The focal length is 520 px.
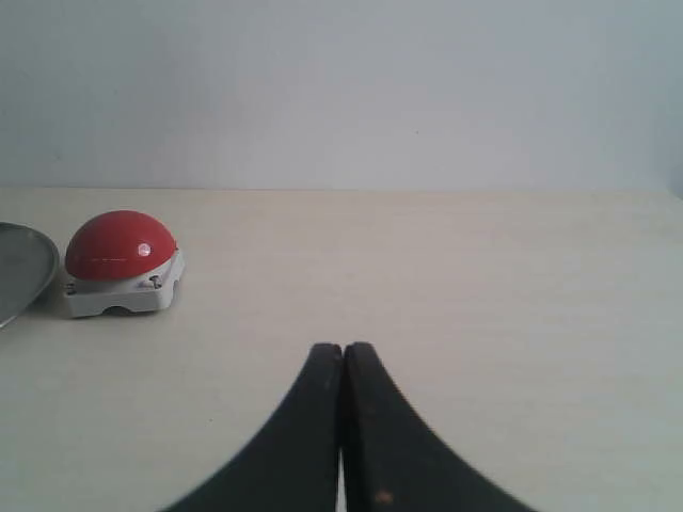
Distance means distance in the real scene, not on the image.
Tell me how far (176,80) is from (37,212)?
234 millimetres

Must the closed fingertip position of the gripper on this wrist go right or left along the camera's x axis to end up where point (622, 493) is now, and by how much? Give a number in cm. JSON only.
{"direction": "right", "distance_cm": 17.6}

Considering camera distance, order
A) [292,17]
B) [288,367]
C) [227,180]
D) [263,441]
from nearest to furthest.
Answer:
[263,441]
[288,367]
[292,17]
[227,180]

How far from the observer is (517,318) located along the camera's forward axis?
1.568ft

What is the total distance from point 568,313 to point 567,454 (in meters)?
0.17

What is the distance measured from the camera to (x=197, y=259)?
1.826ft

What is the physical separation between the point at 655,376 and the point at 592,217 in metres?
0.29

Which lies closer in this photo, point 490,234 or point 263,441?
point 263,441

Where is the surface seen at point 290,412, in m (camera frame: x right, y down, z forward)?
(-0.008, 0.029, 0.086)

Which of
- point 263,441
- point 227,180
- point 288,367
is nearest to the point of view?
point 263,441

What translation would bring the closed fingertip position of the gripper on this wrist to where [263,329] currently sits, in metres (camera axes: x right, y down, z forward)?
(-0.066, 0.050, 0.337)

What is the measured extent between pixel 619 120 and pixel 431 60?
265mm

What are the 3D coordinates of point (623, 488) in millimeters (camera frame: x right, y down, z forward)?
(177, 158, 331)

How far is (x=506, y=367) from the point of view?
16.61 inches

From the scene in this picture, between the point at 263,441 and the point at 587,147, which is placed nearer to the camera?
the point at 263,441

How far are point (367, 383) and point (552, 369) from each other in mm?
373

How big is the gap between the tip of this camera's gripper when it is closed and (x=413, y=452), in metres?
0.05

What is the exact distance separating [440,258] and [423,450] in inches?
19.68

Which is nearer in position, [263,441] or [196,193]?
[263,441]

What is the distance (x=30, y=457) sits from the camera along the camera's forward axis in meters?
0.34

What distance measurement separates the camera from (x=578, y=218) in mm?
660

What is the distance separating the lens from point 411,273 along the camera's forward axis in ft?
1.77

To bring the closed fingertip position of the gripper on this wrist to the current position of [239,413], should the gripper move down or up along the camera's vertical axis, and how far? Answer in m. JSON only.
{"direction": "down", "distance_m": 0.095}

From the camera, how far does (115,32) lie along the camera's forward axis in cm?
62.2

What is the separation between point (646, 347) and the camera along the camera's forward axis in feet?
1.48

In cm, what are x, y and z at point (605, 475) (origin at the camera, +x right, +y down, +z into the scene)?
(17.0, 15.3, 33.9)

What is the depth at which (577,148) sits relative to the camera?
2.334ft
